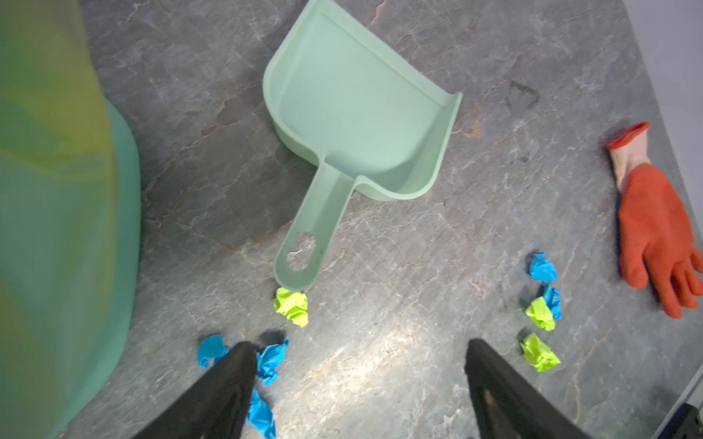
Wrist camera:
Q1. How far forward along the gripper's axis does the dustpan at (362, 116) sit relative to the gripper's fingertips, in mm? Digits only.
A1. 158

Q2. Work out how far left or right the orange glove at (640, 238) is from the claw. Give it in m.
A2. right by 0.331

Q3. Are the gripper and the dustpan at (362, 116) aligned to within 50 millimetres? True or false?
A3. false

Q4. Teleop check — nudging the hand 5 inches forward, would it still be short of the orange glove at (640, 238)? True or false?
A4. true

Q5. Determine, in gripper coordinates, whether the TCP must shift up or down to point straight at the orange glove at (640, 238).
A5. down

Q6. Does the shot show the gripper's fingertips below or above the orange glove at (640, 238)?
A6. below

